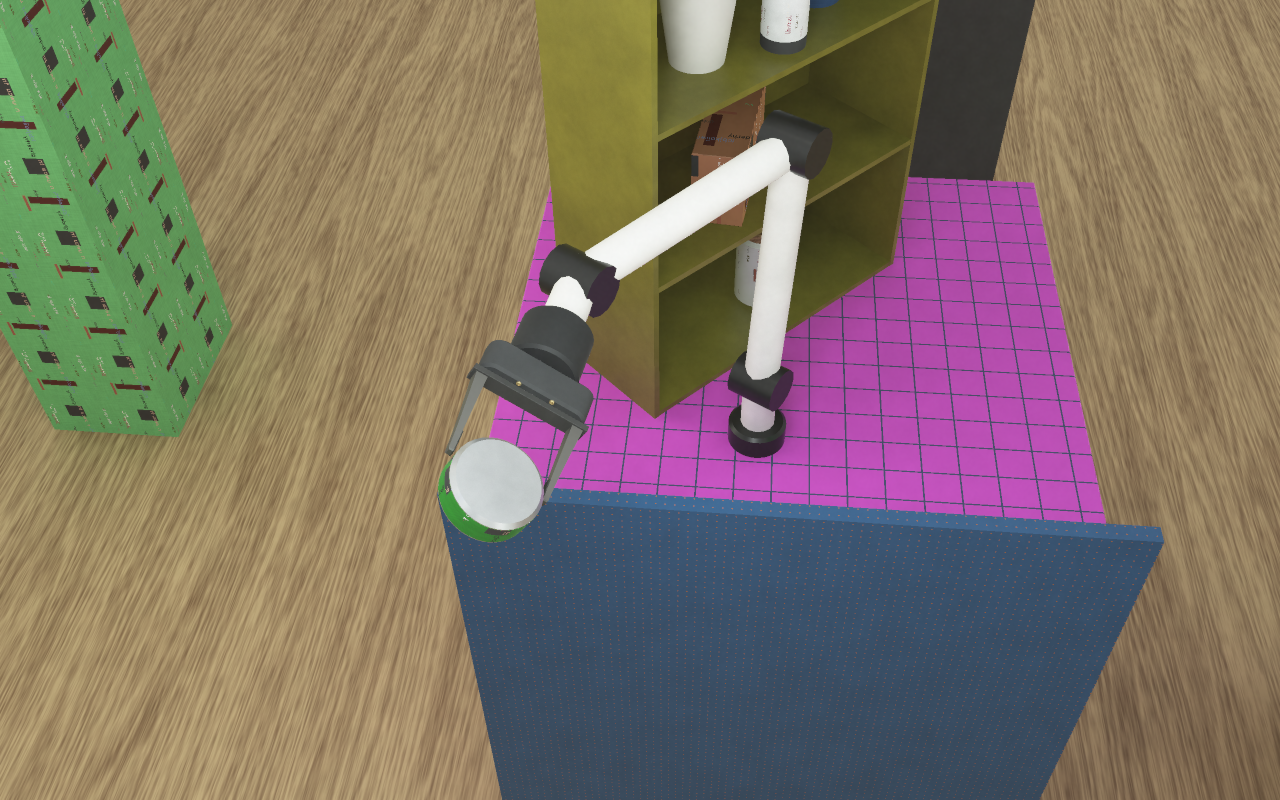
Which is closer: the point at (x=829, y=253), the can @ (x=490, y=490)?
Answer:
can @ (x=490, y=490)
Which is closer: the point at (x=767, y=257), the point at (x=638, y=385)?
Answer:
point at (x=767, y=257)
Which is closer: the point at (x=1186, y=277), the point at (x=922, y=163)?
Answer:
point at (x=922, y=163)
